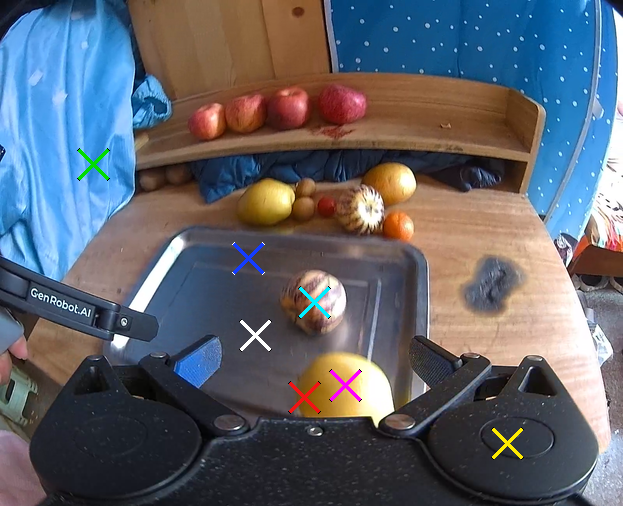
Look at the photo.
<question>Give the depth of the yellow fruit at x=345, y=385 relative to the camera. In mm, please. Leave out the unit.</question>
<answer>160</answer>
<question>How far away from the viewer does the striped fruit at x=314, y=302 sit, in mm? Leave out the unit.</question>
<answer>214</answer>
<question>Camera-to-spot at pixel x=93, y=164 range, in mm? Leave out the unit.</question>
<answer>368</answer>
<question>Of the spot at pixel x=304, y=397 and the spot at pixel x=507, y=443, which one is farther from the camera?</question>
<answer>spot at pixel x=304, y=397</answer>
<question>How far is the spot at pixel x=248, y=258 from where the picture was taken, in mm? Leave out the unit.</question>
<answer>314</answer>
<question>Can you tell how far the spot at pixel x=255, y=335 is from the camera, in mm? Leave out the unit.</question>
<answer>249</answer>
